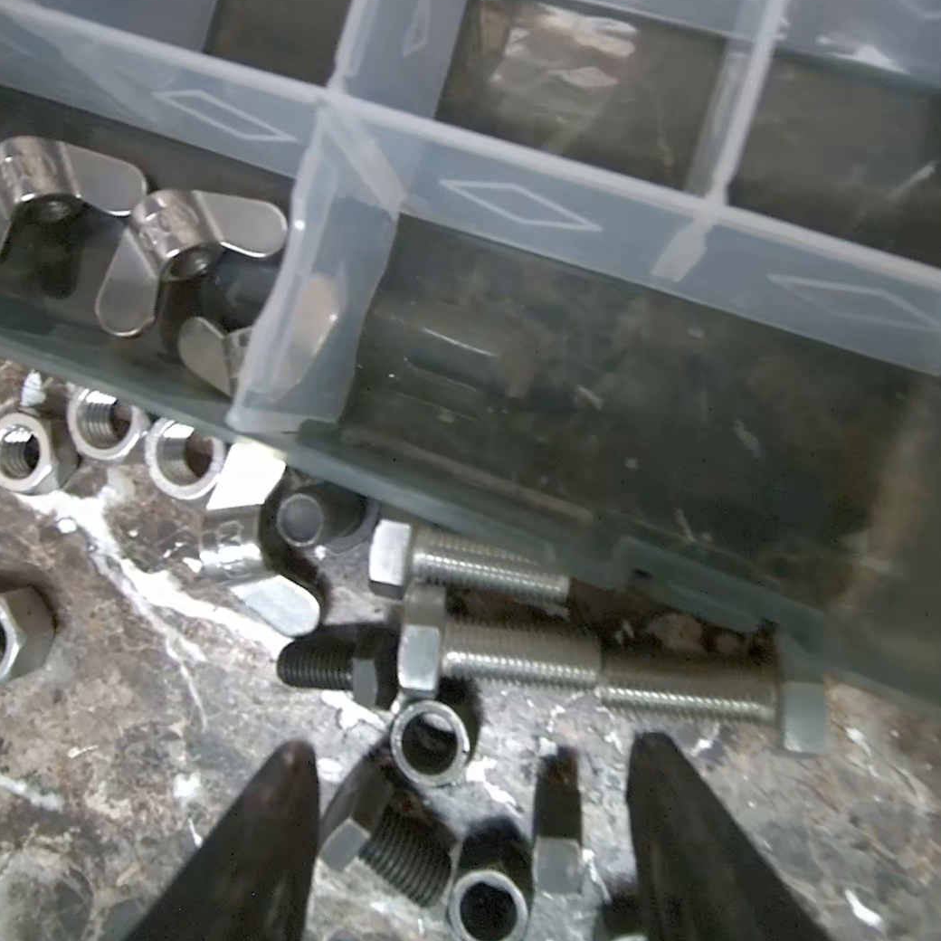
(1) In a horizontally flipped, selfie-style version of this photo, is the box at 925,544 on the right or left?
Solution: Left.
(2) For the slowest grab of the box at 925,544, should the gripper parked at the right or left edge of the picture be used?
Solution: Left.
